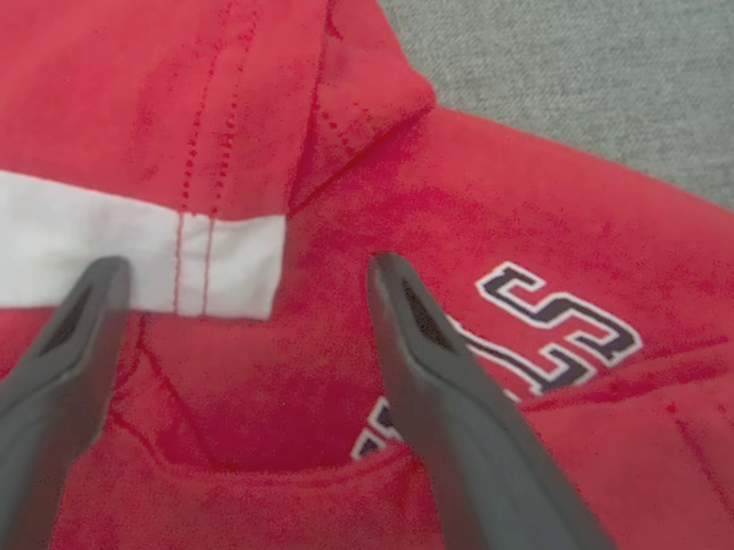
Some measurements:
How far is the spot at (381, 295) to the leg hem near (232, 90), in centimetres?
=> ~4.6 centimetres
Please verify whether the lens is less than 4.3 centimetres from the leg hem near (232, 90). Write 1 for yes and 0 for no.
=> 0
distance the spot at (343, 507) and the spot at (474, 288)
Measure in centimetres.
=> ~4.8 centimetres
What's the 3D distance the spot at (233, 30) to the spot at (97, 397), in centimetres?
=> ~7.2 centimetres
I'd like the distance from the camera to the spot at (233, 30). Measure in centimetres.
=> ~11.1 centimetres
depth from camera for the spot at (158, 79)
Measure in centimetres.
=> ~10.5 centimetres
